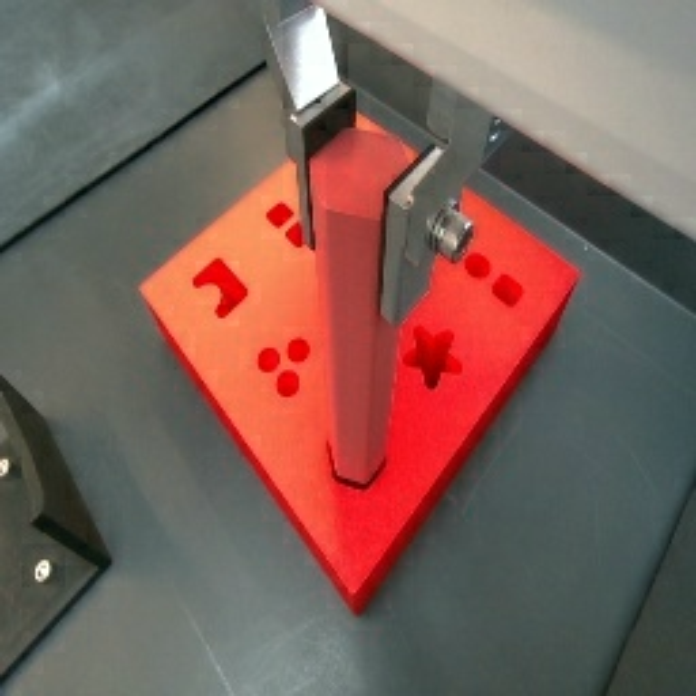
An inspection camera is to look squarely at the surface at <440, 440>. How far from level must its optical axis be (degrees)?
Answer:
89°
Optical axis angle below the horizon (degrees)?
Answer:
55°
